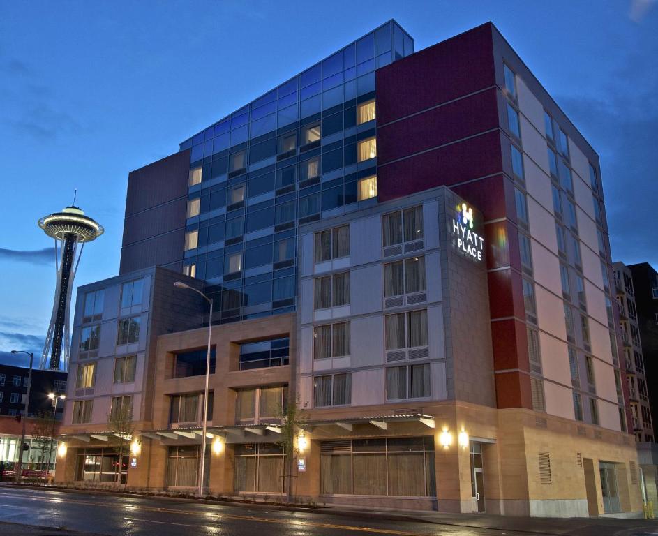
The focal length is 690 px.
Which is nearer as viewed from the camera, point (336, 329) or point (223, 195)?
point (336, 329)

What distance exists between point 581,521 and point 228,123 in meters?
47.8

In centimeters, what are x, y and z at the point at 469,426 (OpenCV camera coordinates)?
(814, 917, 3966)

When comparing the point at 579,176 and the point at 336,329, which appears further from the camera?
the point at 579,176

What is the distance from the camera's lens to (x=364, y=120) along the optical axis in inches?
2217

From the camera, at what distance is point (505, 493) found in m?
40.6

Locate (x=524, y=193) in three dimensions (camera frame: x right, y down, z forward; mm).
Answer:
(14088, -5358, 49500)

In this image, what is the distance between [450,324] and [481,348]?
4.12 metres

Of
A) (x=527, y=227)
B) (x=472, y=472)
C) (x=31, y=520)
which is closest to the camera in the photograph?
(x=31, y=520)

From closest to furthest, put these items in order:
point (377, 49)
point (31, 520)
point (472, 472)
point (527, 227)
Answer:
1. point (31, 520)
2. point (472, 472)
3. point (527, 227)
4. point (377, 49)

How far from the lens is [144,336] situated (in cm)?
5691

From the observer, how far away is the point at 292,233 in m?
58.3

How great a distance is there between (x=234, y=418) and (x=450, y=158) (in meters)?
24.6

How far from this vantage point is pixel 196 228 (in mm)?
66375

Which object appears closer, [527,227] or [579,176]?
[527,227]

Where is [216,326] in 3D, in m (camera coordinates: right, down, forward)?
(-8.79, 4.56, 53.69)

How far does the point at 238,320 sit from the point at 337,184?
47.5ft

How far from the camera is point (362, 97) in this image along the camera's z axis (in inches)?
2243

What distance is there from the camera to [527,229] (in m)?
48.8

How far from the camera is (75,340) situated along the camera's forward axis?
63000mm

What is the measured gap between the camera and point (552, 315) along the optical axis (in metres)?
49.3

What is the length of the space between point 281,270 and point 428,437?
74.2ft

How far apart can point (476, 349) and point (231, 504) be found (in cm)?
1731
